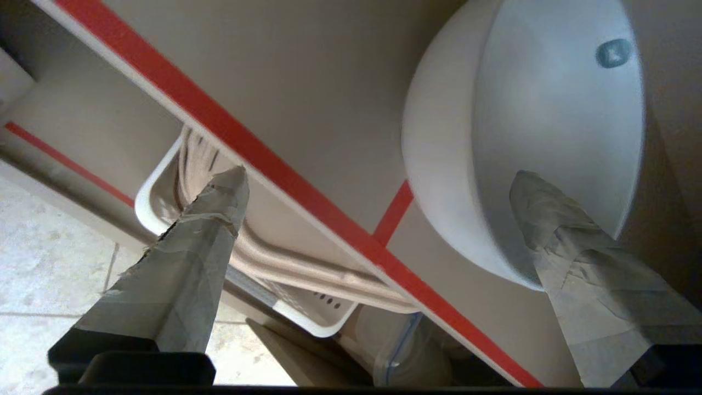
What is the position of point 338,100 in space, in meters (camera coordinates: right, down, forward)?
(-0.005, -0.040, 0.136)

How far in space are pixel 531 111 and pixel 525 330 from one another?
0.142 m

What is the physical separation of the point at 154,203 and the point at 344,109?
0.227 m

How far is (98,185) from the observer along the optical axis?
437 millimetres

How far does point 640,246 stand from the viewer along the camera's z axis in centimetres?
31.6

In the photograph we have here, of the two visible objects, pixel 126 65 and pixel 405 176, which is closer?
pixel 126 65

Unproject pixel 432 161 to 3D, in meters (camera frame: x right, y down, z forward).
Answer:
(0.025, -0.013, 0.111)

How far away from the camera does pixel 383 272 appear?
0.530 ft

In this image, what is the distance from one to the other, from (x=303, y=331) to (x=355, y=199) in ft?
1.608

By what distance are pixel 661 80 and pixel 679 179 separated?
0.427 feet

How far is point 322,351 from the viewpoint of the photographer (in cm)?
57.8

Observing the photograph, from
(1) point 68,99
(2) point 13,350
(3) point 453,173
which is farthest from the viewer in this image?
(2) point 13,350

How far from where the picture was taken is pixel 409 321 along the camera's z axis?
44.4cm

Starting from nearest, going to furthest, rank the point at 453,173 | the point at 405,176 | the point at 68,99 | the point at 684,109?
the point at 453,173 < the point at 405,176 < the point at 684,109 < the point at 68,99

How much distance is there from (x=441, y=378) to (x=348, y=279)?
31.7 centimetres

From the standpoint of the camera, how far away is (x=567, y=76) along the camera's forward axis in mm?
153

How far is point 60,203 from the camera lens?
15.04 inches

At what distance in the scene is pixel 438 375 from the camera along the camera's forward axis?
18.94 inches

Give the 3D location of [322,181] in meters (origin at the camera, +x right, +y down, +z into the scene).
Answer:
(-0.011, -0.008, 0.138)

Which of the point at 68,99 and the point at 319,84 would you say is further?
the point at 68,99

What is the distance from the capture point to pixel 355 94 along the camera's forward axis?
0.140 meters

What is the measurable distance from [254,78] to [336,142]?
3.8 centimetres

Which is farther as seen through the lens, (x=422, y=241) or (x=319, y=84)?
(x=422, y=241)
